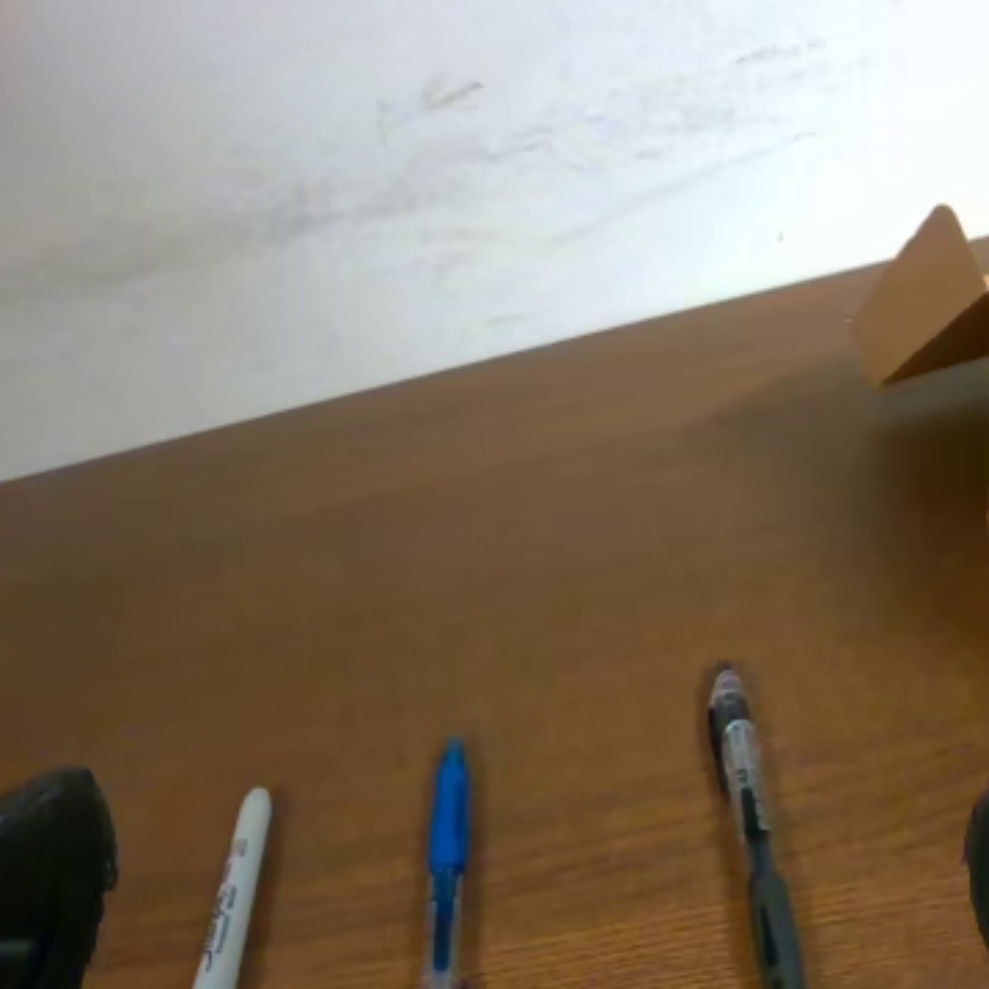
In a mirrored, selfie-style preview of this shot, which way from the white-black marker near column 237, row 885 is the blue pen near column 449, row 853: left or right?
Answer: Left.
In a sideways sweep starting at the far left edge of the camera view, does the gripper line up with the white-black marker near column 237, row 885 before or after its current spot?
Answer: Before.
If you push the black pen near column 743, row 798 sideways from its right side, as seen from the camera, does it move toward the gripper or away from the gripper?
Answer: Toward the gripper.
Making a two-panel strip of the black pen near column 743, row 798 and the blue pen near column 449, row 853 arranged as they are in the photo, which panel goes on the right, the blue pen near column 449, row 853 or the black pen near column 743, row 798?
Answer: The black pen.
